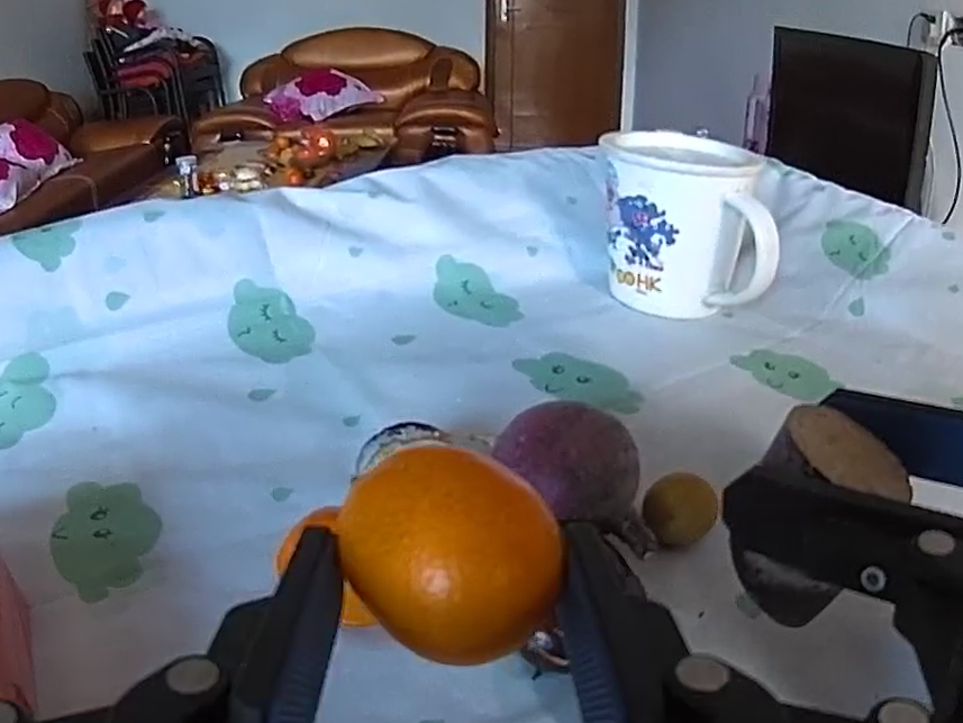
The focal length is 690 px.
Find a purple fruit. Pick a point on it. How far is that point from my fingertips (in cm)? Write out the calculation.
Where the fingertips would meet: at (447, 550), depth ≈ 13.1 cm
Purple fruit: at (577, 452), depth ≈ 20.4 cm
Forward = object depth − fingertip depth = 20.4 − 13.1 = 7.3 cm
Right of the fingertips ≈ 3.9 cm
Down from the fingertips ≈ -1.0 cm
Total distance = √(forward² + right² + down²) = √(7.3² + 3.9² + (-1.0)²) = 8.3 cm
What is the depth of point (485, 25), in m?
3.81
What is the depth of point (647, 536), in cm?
20.3
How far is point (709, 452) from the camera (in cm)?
27.2
